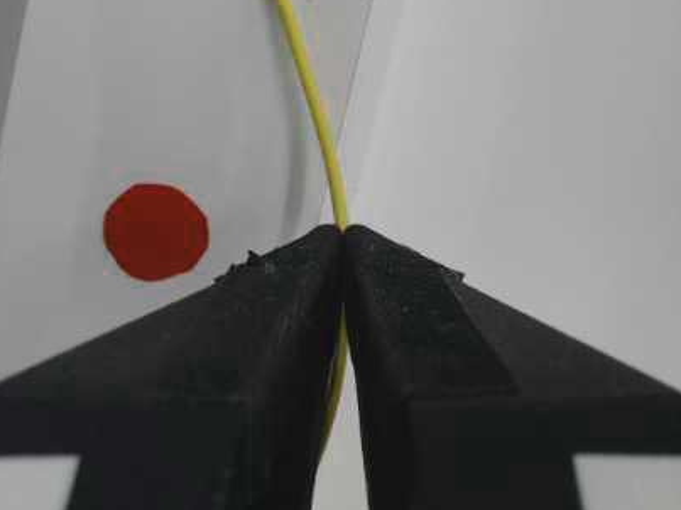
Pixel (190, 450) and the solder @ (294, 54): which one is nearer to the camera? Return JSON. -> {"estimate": "pixel (190, 450)"}
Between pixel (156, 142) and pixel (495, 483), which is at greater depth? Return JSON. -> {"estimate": "pixel (156, 142)"}
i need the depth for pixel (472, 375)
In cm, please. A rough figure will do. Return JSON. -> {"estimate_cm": 9}
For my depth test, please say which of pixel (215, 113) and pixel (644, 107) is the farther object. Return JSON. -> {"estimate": "pixel (644, 107)"}
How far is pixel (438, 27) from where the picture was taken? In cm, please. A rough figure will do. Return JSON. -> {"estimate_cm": 20}
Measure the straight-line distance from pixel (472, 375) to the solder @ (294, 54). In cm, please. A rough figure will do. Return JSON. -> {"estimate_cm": 9}
